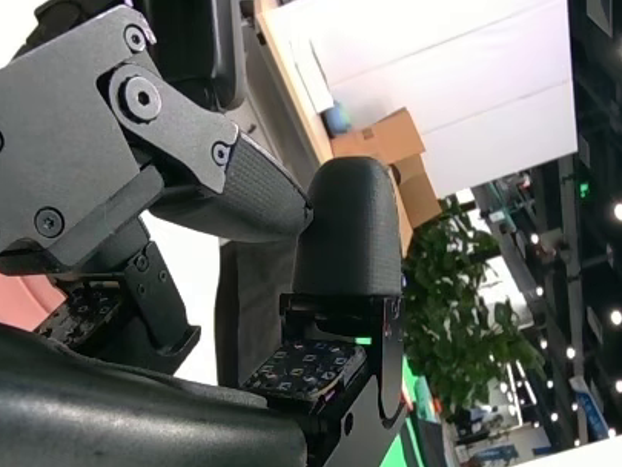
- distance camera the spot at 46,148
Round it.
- about 8 cm
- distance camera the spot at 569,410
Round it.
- about 484 cm
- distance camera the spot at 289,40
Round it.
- about 220 cm
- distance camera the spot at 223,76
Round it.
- about 29 cm
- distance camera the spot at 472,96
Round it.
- about 254 cm
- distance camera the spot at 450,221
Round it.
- about 455 cm
